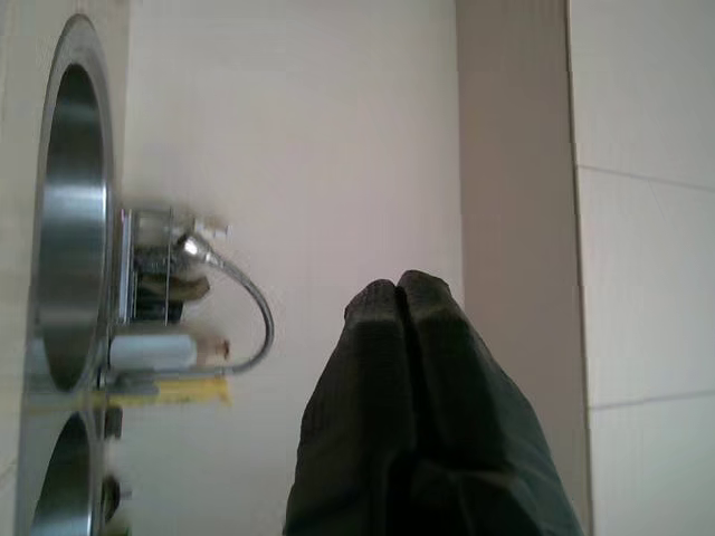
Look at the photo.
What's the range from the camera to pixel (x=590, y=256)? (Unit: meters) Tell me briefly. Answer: Along the camera's viewing axis, pixel (x=590, y=256) is 0.83 meters out.
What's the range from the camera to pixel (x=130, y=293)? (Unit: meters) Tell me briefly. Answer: Along the camera's viewing axis, pixel (x=130, y=293) is 0.76 meters out.
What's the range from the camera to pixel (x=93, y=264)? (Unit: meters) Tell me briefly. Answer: Along the camera's viewing axis, pixel (x=93, y=264) is 0.70 meters out.
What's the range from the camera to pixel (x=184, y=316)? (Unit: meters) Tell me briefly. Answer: Along the camera's viewing axis, pixel (x=184, y=316) is 0.84 meters out.
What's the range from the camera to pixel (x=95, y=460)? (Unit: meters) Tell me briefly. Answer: Along the camera's viewing axis, pixel (x=95, y=460) is 0.68 meters out.
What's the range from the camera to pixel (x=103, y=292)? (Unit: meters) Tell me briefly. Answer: Along the camera's viewing axis, pixel (x=103, y=292) is 0.69 meters out.
